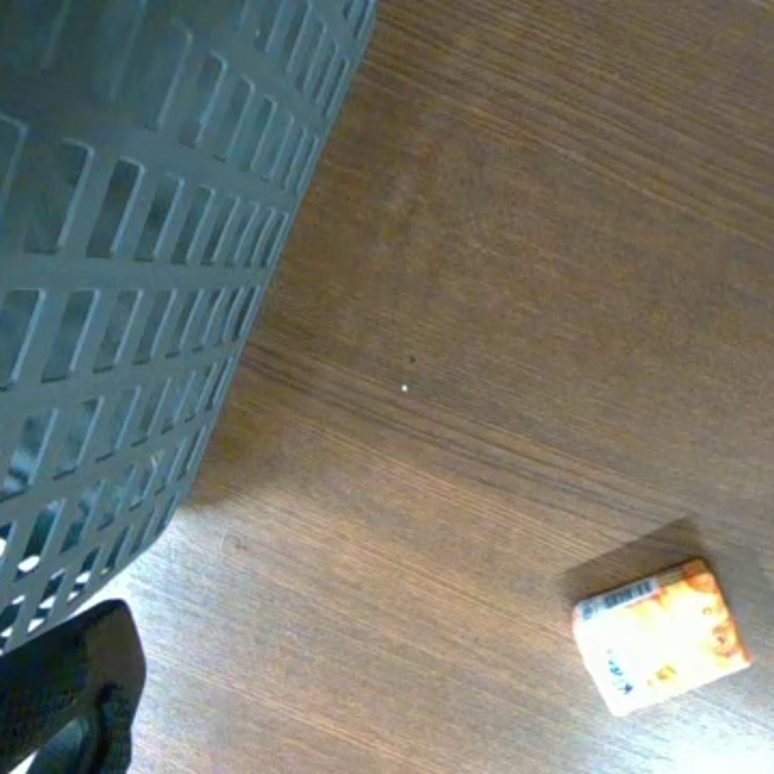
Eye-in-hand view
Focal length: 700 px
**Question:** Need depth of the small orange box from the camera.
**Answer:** Around 13.8 inches

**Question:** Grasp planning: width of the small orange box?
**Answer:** Around 3.1 inches

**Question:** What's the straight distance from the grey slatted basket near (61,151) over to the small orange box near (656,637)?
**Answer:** Around 12.6 inches

